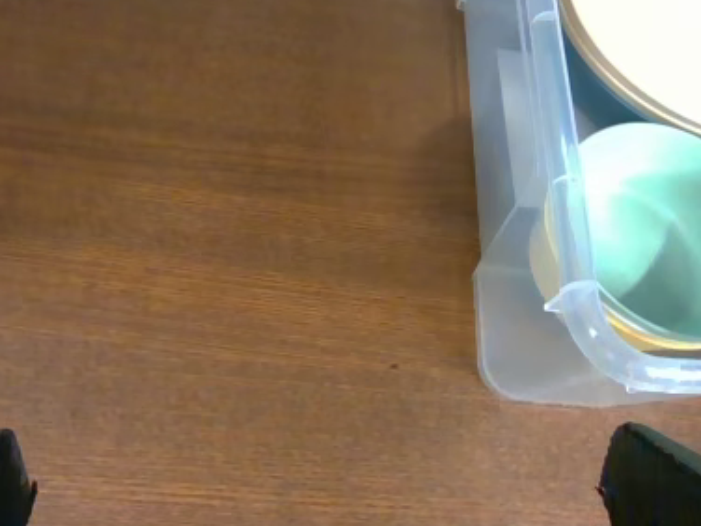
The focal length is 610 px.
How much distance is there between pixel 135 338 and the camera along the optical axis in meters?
0.31

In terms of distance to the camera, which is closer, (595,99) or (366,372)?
(366,372)

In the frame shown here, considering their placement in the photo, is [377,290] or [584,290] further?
[377,290]

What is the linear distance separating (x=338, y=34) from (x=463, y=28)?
9.2cm

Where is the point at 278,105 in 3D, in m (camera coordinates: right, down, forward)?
(-0.046, -0.100, 0.379)

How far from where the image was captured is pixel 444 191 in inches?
14.81

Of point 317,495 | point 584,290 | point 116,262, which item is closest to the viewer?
point 584,290

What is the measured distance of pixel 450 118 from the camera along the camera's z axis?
39.8 centimetres

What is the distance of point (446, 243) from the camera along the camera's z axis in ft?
1.19

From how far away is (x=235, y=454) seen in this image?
0.975 feet

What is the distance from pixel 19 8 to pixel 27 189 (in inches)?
5.33

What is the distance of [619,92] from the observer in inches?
13.57

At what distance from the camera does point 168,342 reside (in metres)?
0.31

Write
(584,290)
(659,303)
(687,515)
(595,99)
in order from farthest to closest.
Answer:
(595,99), (659,303), (584,290), (687,515)

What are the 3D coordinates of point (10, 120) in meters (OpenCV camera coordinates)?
(-0.201, -0.084, 0.344)

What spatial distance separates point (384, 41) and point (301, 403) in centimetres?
25.2

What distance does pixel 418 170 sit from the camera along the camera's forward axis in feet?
1.24

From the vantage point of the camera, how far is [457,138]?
0.39 metres

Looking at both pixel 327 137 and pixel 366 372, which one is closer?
pixel 366 372

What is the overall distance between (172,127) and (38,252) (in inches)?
4.19

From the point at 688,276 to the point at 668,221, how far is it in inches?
1.37

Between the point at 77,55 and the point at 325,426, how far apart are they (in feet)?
0.90

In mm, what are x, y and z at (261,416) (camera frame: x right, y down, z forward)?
(-45, 77, 306)
